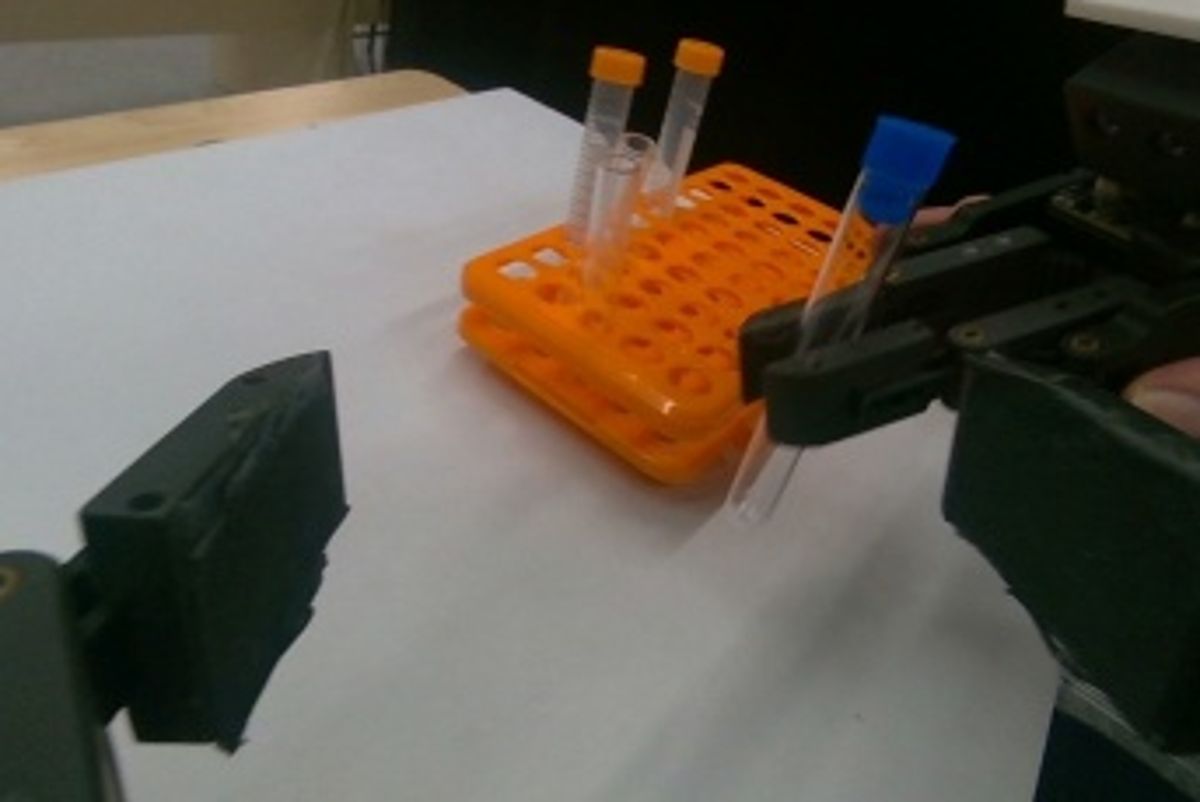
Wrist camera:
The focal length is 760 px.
Someone wants to drag the orange cap at (613, 61) to the blue cap at (907, 145). Do they drag it right or left in the picture?
[A] right [B] left
[A]
Quick one: the blue cap at (907, 145) narrower than 27 millimeters?
[A] No [B] Yes
[B]
Look at the blue cap at (907, 145). Is the orange cap at (613, 61) farther from the camera than that, or closer?
[A] farther [B] closer
[A]
in this photo, which way does the orange rack at (620, 355) have to slide to end up at the blue cap at (907, 145): right or left?
[A] right [B] left
[A]
Which direction on screen, down or up, brings the orange rack at (620, 355) to the blue cap at (907, 145)?
[A] down [B] up
[B]
Looking at the frame, which way is the orange rack at (620, 355) from the orange cap at (613, 61), up or down?
[A] up [B] down
[B]
